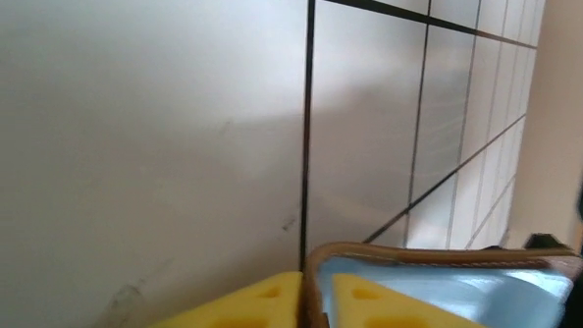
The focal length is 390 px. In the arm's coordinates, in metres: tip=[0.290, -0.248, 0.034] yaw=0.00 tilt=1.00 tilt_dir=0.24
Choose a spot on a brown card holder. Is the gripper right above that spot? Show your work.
Brown card holder: pixel (442, 255)
Where the gripper would land: (242, 260)
Error right in the image ~ 0.041 m
Error up in the image ~ -0.004 m
Image right, in the arm's axes = (cos(yaw), sin(yaw)) = (cos(0.00), sin(0.00)) = (1.000, 0.000)
Image up, in the arm's axes = (-sin(yaw), cos(yaw)) = (0.000, 1.000)
Move = error right * image right + error up * image up = 0.041 * (1.000, 0.000) + (-0.004) * (0.000, 1.000) = (0.041, -0.004) m
Goal = tip + move = (0.290, -0.248) + (0.041, -0.004) = (0.331, -0.252) m
Length of the move = sqrt(0.041**2 + (-0.004)**2) = 0.041 m
Lined up (within 0.02 m)? 0.041 >= 0.02, so no
